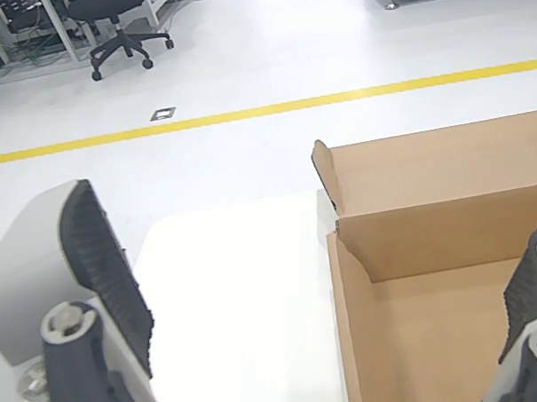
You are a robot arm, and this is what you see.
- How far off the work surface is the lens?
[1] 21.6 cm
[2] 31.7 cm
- [2]
